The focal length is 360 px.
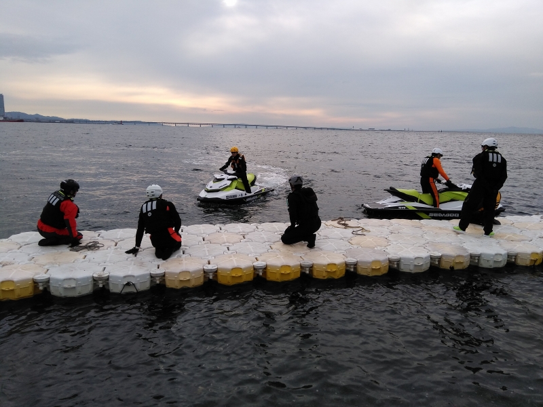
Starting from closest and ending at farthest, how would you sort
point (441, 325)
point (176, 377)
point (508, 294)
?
1. point (176, 377)
2. point (441, 325)
3. point (508, 294)

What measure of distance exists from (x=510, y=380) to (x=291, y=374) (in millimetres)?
3252

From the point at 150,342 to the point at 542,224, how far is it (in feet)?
41.2

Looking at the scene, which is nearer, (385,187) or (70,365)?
(70,365)

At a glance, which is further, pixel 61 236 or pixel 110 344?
pixel 61 236

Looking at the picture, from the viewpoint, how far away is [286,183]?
24.4 metres

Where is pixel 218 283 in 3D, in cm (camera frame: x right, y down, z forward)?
(-120, 180, 812)

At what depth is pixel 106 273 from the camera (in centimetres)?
752

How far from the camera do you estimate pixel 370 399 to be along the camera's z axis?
5.00 m

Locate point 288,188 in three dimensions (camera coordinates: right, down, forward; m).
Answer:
(1.03, -0.90, 22.25)

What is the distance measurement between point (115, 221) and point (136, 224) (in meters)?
0.99

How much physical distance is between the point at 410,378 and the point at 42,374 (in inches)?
216

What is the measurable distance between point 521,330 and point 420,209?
765 cm

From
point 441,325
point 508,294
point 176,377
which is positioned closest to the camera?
point 176,377

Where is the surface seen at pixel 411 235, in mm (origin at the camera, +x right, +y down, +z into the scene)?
(4127, 929, 10617)

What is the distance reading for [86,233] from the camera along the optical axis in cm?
1006

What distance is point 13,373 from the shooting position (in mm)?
5316

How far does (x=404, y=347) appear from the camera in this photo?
612cm

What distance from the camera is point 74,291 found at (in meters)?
7.34

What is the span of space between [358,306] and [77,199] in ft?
55.5

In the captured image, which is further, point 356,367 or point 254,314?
point 254,314

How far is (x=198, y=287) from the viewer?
7934 millimetres

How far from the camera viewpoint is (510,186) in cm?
2564
